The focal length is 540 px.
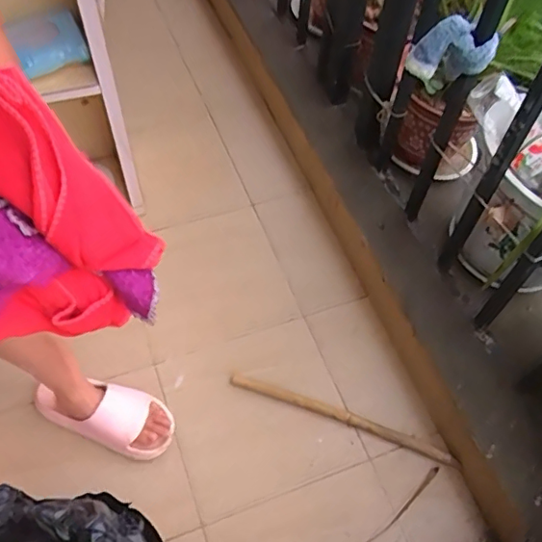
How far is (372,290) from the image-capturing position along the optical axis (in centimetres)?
104.8

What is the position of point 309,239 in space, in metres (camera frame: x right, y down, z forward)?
(0.084, -0.068, 1.165)

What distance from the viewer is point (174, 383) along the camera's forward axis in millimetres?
970

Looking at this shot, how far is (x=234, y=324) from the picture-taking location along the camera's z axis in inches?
41.38

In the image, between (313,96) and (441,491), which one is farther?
(313,96)

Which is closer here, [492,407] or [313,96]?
[492,407]

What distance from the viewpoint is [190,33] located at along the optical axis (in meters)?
1.548

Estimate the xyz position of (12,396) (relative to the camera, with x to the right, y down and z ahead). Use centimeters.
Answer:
(-45.6, 22.1, 94.3)

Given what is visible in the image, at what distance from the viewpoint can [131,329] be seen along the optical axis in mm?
1019

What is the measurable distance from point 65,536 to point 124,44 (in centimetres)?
136.1

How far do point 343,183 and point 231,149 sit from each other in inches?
12.80

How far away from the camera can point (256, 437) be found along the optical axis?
3.015 feet

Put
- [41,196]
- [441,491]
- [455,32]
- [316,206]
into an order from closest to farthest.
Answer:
[41,196]
[455,32]
[441,491]
[316,206]

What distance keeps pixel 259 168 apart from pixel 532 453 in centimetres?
82.5

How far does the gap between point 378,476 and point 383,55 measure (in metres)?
0.756

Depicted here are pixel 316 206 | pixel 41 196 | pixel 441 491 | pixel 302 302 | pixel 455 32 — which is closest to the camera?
pixel 41 196

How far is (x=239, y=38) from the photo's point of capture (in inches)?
57.12

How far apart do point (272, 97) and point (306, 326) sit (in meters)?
0.616

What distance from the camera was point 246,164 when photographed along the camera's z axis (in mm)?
1279

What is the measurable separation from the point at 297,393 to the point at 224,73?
35.92 inches

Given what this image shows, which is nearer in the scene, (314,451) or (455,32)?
(455,32)

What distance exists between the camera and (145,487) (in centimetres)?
87.0

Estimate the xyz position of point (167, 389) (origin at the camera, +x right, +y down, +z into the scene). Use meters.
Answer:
(-0.190, 0.216, 0.971)
